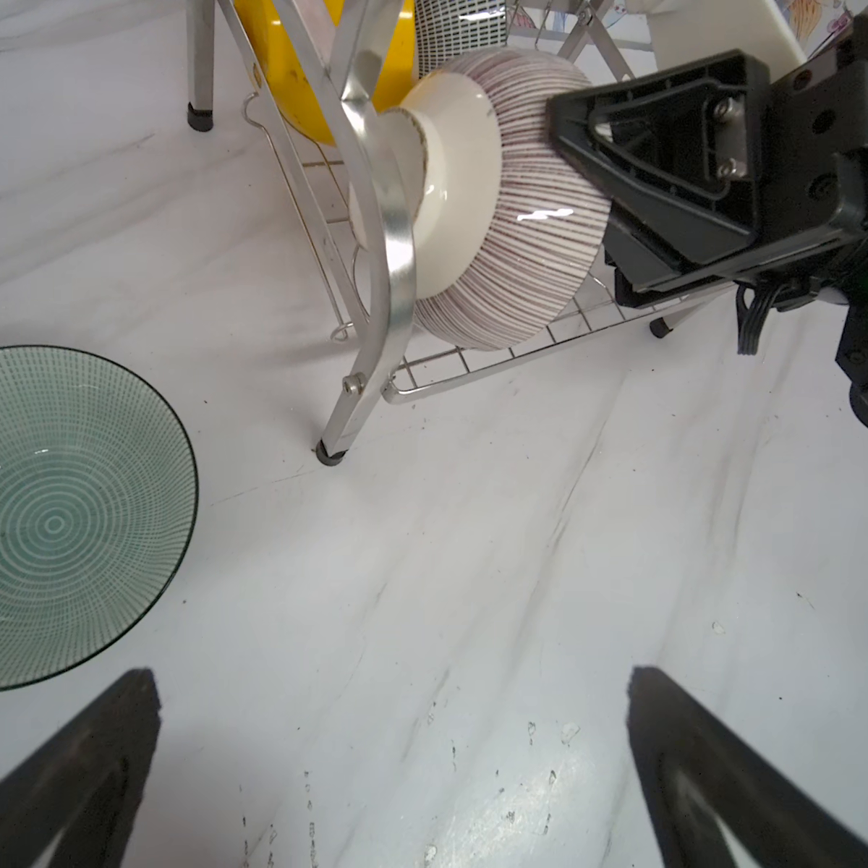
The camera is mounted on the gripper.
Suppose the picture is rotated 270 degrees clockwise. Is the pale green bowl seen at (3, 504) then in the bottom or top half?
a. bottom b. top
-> a
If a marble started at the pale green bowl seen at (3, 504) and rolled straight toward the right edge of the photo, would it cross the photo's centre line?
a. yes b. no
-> a
